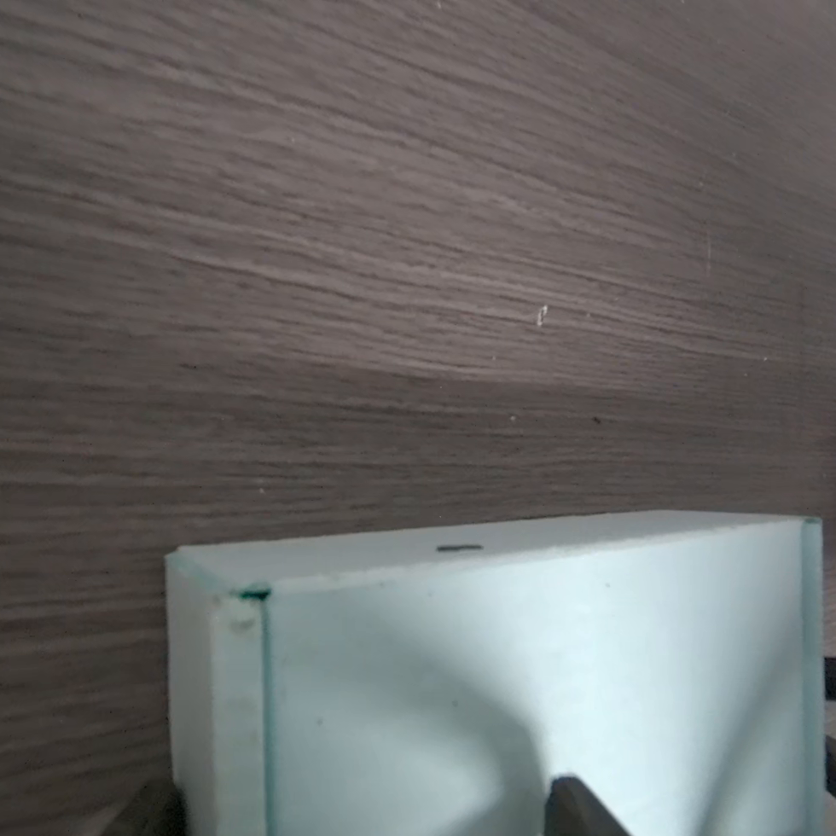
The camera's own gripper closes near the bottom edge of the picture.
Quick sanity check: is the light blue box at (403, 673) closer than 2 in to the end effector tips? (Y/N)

Y

